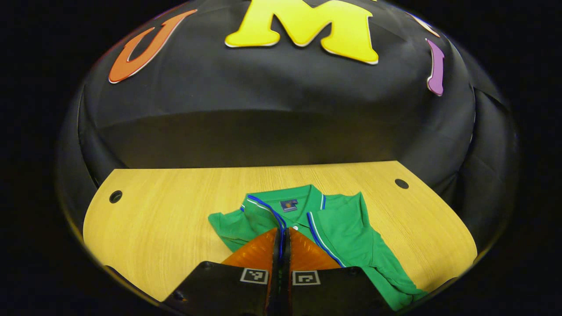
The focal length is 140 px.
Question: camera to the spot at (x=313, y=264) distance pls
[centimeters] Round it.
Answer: 6 cm

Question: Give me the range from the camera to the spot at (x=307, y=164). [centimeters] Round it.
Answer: 41 cm

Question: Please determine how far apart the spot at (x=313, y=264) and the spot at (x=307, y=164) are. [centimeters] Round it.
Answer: 36 cm

